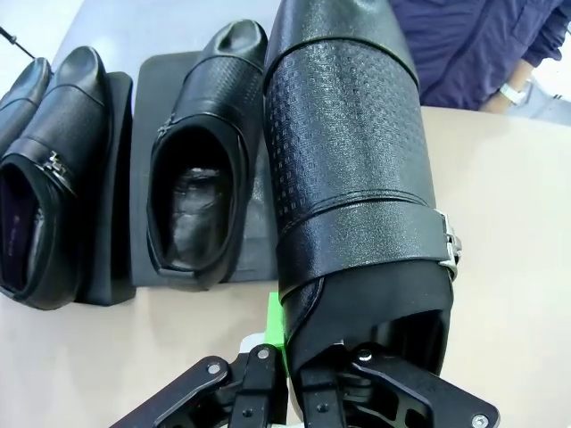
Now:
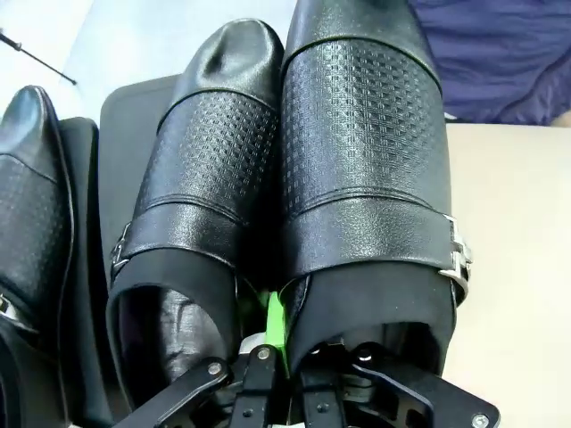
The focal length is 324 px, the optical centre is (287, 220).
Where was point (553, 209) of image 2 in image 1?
[469, 165]
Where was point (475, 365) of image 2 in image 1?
hidden
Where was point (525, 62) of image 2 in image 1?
[438, 53]
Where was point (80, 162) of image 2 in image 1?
[119, 99]
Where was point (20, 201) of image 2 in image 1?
[78, 113]
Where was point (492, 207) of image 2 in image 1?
hidden
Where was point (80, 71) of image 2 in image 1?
hidden
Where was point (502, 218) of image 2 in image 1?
hidden
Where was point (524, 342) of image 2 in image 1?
hidden
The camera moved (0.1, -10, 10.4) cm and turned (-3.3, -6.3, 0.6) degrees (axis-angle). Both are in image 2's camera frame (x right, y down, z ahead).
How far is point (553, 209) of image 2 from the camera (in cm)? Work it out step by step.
Match in image 1: (469, 165)
Lens distortion: too large to triangulate
Depth ~ 30.0 cm
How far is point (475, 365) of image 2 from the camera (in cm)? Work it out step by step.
Match in image 1: hidden, so can't triangulate
Depth ~ 25.8 cm
